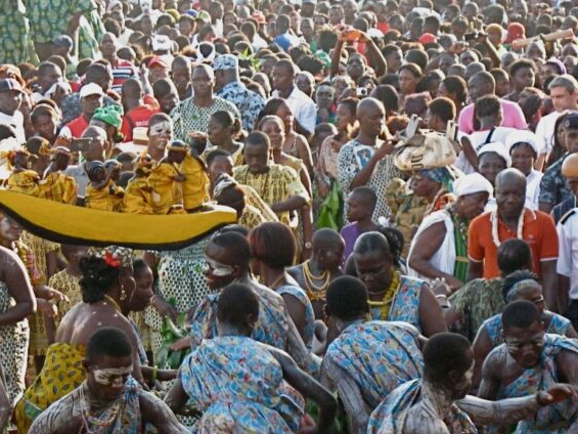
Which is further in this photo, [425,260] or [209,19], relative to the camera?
[209,19]

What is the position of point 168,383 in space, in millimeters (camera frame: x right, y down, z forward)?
(-602, 830, 7797)

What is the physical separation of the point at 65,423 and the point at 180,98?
9.55 m

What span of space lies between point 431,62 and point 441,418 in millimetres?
11383

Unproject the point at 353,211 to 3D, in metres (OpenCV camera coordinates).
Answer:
(0.38, -0.03, 9.13)

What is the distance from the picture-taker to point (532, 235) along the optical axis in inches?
344

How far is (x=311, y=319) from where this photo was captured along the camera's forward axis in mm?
7417

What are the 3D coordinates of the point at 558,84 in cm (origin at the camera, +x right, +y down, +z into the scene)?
(212, -105, 1221)

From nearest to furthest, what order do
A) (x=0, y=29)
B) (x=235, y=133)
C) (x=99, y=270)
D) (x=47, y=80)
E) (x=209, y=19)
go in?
(x=99, y=270)
(x=235, y=133)
(x=47, y=80)
(x=0, y=29)
(x=209, y=19)

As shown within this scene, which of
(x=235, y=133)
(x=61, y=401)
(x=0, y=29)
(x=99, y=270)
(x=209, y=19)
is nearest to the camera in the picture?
(x=61, y=401)

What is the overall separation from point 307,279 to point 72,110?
667cm

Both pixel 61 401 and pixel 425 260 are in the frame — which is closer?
pixel 61 401

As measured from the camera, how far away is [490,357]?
21.5 ft

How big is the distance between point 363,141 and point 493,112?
39.6 inches

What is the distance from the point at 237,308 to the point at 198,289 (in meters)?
2.64

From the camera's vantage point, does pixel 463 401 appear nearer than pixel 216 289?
Yes

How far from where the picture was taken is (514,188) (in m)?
8.61

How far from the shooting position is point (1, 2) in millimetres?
19377

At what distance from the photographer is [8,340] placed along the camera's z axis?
27.5 ft

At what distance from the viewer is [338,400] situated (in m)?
6.69

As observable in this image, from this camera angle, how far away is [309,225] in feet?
35.6

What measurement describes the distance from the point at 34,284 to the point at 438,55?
881cm

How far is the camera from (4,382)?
24.9ft
